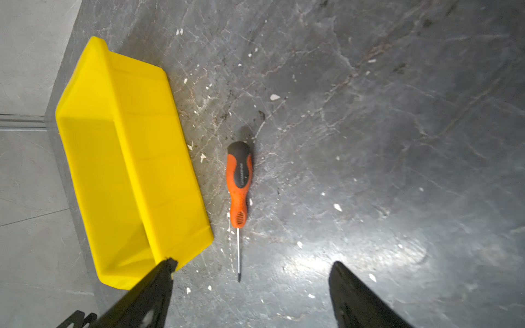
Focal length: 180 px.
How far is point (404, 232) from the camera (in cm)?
13.1
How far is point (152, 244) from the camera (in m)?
0.169
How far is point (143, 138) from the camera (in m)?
0.187
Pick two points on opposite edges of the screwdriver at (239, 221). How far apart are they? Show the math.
True size ~ 15.8 cm
Opposite edges: (239, 141), (239, 282)
Apparent size = 282 - 141 = 141 px
